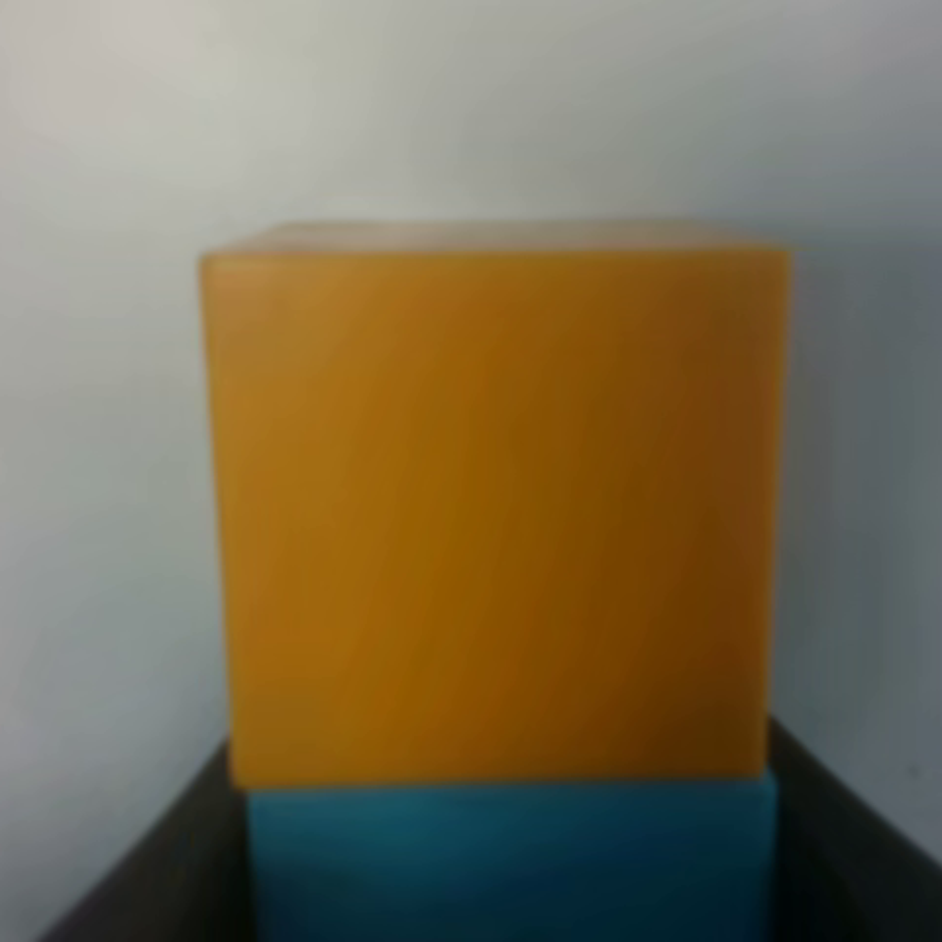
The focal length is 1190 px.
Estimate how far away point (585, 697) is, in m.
0.097
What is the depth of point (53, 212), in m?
0.127
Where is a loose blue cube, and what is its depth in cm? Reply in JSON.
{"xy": [509, 854], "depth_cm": 10.1}
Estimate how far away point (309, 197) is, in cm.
12.8
